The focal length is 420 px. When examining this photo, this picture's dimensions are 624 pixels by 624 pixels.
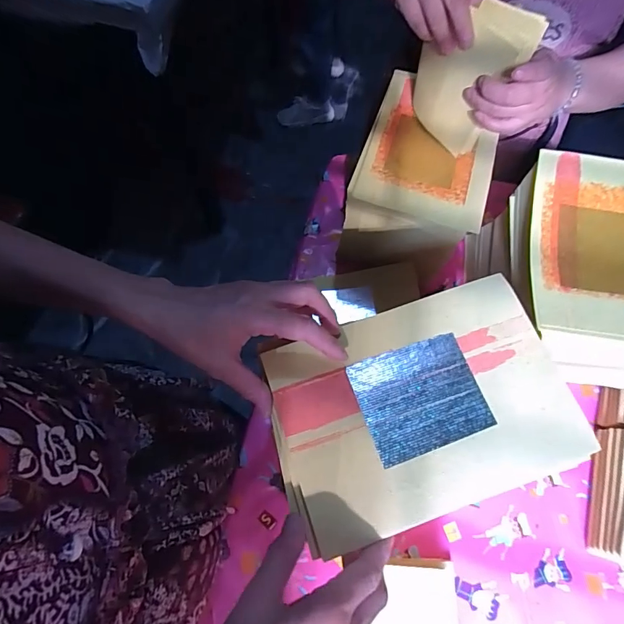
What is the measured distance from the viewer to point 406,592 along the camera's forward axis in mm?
531

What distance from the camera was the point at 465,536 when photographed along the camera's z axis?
1.799 feet

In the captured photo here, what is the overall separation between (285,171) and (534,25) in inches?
53.74

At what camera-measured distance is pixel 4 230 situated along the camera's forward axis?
344 mm

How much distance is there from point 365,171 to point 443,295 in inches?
9.24

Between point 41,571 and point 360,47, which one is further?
point 360,47

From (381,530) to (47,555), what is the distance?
0.208 metres

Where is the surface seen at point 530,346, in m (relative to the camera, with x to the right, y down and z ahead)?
(0.184, 0.028, 0.355)

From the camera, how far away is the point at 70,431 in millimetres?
243

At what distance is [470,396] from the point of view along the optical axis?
34.2 centimetres

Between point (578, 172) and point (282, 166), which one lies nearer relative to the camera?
point (578, 172)

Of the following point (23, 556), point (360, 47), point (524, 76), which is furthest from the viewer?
point (360, 47)

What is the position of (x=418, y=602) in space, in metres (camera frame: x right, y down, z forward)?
(0.133, 0.360, 0.527)

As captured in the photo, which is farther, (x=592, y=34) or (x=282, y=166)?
(x=282, y=166)

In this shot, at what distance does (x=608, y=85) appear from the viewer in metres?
0.497

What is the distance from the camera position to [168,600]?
37.6cm

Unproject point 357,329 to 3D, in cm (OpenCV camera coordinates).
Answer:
(3.9, 1.5, 36.4)

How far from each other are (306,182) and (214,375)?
4.688 ft

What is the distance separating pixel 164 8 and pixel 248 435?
1.042 metres

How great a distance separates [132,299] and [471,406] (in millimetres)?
278

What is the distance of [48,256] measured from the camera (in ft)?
1.137

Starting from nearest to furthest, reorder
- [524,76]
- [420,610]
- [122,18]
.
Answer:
1. [524,76]
2. [420,610]
3. [122,18]

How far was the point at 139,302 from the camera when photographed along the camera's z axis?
1.038 feet
